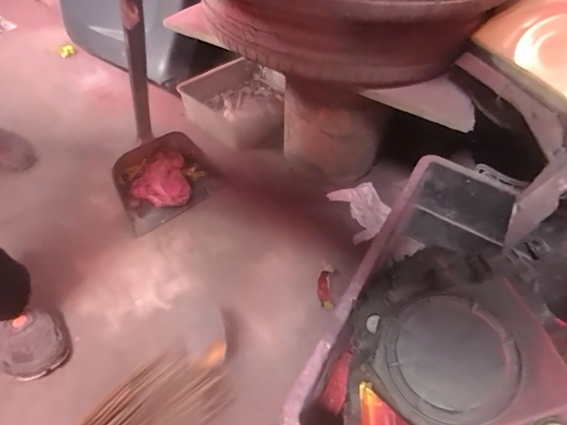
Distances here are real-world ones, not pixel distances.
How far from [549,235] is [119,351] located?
82.4 centimetres

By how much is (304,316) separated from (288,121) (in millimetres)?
470

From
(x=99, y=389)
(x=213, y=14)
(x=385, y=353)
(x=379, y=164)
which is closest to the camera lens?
(x=385, y=353)

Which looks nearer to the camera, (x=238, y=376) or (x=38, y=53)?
(x=238, y=376)

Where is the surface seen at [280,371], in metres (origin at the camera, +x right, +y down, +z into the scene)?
(-0.006, 0.286, 0.676)

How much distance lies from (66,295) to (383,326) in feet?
2.247

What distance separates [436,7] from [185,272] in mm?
654

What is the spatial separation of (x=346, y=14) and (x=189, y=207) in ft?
1.794

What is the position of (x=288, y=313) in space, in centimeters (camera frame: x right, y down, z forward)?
(1.1, 20.4, 75.3)

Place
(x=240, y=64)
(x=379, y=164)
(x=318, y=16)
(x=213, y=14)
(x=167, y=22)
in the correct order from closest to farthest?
(x=318, y=16), (x=213, y=14), (x=167, y=22), (x=379, y=164), (x=240, y=64)

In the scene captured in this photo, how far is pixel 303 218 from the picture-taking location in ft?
3.057

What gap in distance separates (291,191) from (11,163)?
0.706m

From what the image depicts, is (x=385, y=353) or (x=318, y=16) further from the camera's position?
(x=318, y=16)

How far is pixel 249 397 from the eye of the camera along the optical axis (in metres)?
0.657

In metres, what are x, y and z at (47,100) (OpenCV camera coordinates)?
(-0.770, -0.367, 1.223)

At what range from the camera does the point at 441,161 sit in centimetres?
73.1

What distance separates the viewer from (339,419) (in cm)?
61.7

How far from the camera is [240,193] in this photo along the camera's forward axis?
0.965 meters

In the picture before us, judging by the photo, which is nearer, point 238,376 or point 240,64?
point 238,376

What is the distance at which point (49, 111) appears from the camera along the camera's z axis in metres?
1.208

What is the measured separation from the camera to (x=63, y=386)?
651 millimetres

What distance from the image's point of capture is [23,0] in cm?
145.0

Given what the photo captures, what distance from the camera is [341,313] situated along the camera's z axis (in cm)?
52.5
